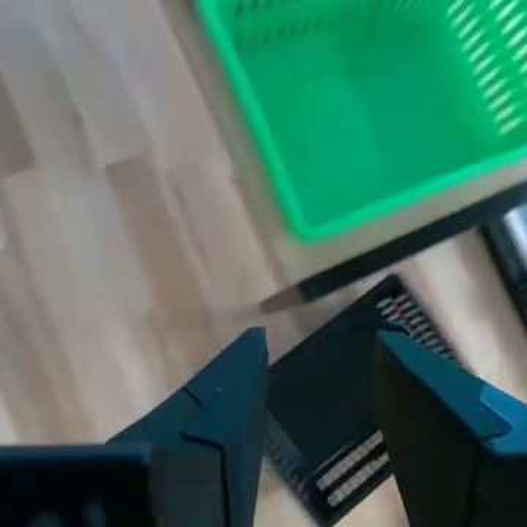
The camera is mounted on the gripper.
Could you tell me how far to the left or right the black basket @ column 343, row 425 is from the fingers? The sideways correction needed to align the end effector with the black basket @ column 343, row 425 is 4.2 cm right.
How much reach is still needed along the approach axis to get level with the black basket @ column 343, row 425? The approach-axis offset between the TCP and the black basket @ column 343, row 425 is 21.8 cm.
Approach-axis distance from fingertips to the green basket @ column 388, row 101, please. The gripper's remaining advance to be level with the green basket @ column 388, row 101 is 17.3 cm.
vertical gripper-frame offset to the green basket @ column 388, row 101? Seen from the wrist camera, the green basket @ column 388, row 101 sits off the gripper axis vertically, at 4.7 cm up.
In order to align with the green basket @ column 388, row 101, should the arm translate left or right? The lateral correction needed for the green basket @ column 388, row 101 is to the right.
